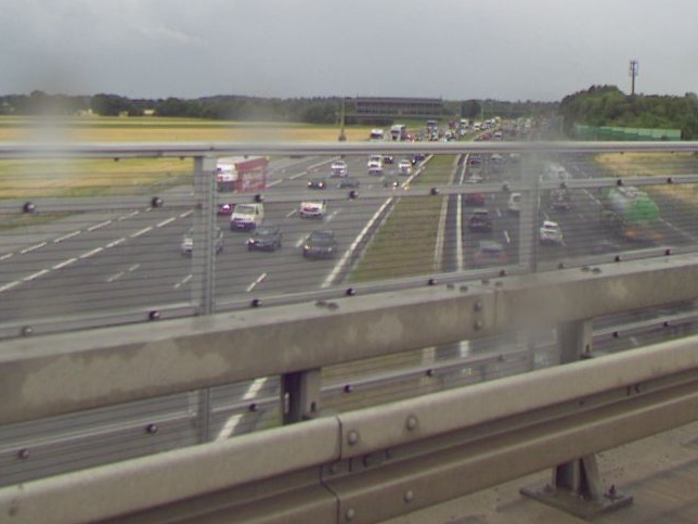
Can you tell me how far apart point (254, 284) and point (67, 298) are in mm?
10340

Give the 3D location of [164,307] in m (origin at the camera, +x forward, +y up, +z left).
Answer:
(48.32, -1.91, 8.28)

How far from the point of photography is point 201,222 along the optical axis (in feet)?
13.0

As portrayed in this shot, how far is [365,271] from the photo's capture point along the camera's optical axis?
56.0m

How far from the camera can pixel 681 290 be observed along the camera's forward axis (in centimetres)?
4705

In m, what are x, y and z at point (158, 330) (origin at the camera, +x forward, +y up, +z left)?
(43.74, -2.60, 7.68)

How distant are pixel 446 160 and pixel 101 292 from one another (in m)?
48.0

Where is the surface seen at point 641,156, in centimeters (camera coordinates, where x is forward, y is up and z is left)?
(602, 57, -162)

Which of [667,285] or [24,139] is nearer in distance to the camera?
[24,139]

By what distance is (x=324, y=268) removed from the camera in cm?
6183

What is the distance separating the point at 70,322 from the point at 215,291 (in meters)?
9.84

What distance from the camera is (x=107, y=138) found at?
3.73 metres

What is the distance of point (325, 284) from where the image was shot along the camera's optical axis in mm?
56815

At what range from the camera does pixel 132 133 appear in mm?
3872

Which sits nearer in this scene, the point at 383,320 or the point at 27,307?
the point at 383,320

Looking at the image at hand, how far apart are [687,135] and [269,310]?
142 feet

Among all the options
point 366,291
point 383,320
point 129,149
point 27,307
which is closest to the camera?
point 129,149

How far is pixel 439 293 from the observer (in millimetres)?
50918

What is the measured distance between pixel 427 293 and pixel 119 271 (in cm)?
1816

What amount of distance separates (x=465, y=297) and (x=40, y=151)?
159ft

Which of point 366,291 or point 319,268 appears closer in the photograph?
point 366,291

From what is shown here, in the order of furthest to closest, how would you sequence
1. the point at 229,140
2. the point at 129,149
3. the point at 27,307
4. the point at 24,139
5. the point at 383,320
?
the point at 27,307, the point at 383,320, the point at 229,140, the point at 129,149, the point at 24,139

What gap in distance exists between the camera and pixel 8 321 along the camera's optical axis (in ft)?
144
